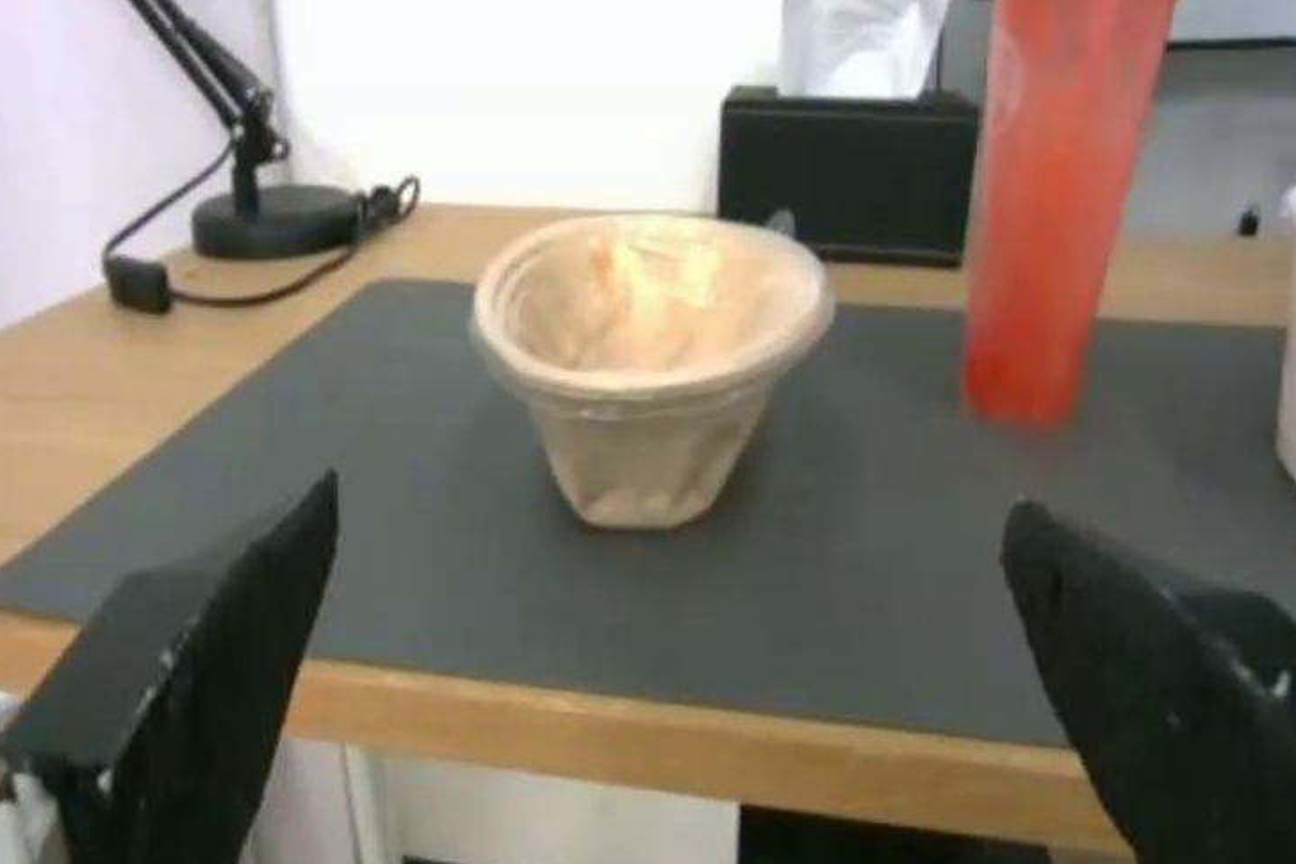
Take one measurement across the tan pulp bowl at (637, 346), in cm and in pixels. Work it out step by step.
Actual size ≈ 13.9 cm
Edge pixels: (497, 255), (756, 423)
Apparent size = sqrt((756 - 497)^2 + (423 - 255)^2) = 309 px
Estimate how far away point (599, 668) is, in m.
0.300
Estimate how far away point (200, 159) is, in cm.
92.2
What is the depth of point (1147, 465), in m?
0.405
